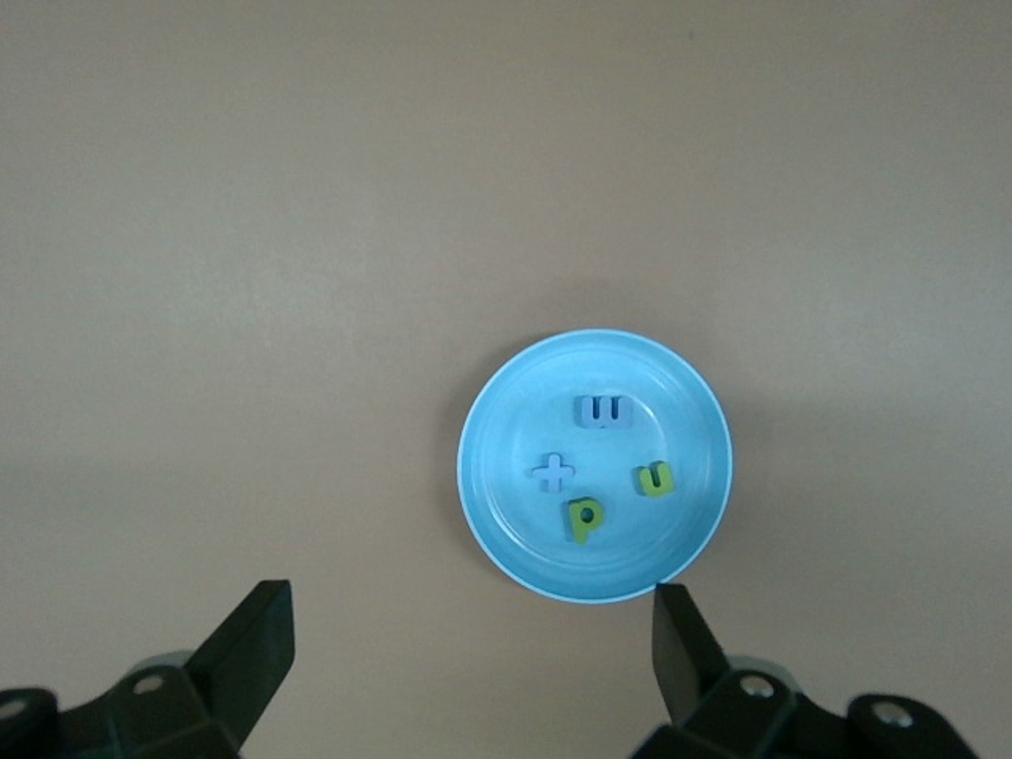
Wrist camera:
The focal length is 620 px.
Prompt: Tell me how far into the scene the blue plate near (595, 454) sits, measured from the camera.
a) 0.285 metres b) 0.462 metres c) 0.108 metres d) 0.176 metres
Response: b)

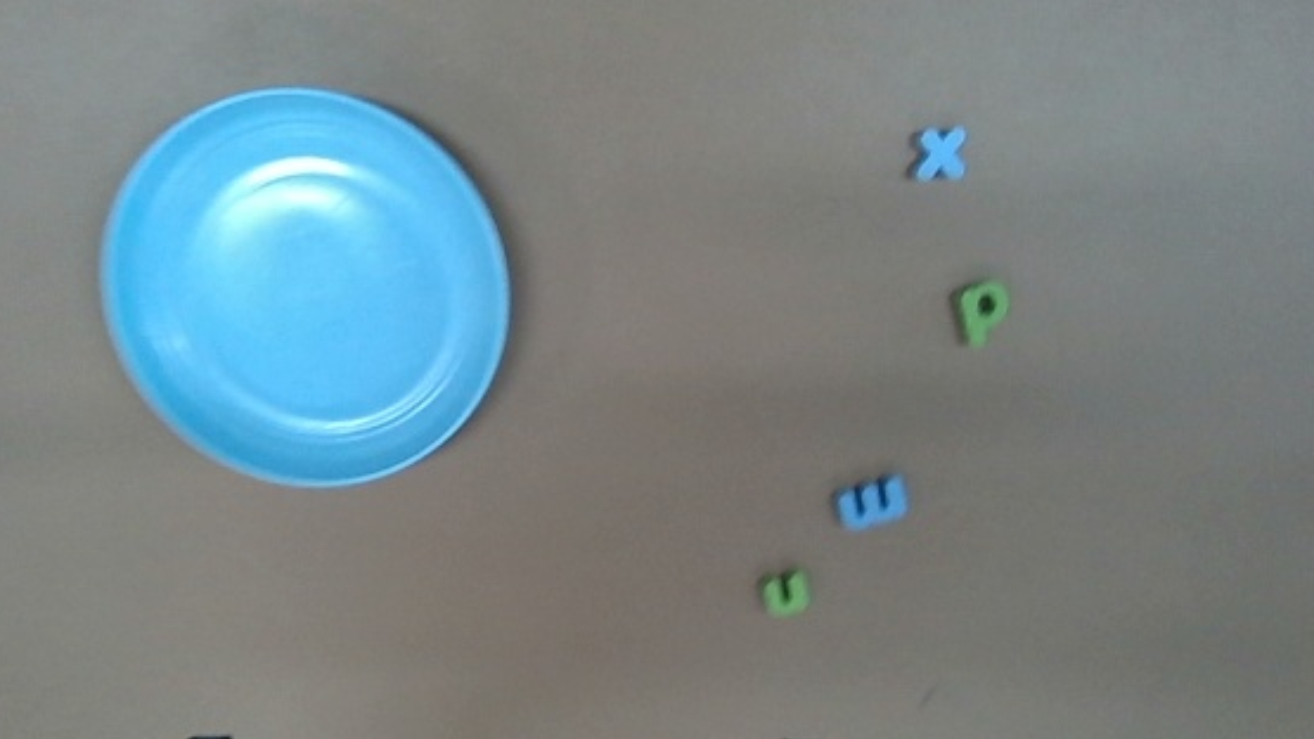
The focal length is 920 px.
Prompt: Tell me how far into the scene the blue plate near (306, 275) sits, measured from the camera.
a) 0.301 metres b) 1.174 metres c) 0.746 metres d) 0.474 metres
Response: d)

